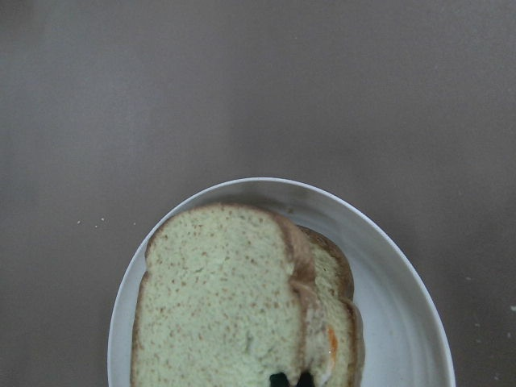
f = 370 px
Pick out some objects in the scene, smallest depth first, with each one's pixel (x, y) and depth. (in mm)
bread sandwich: [230, 294]; 173 mm
white plate: [406, 344]; 183 mm

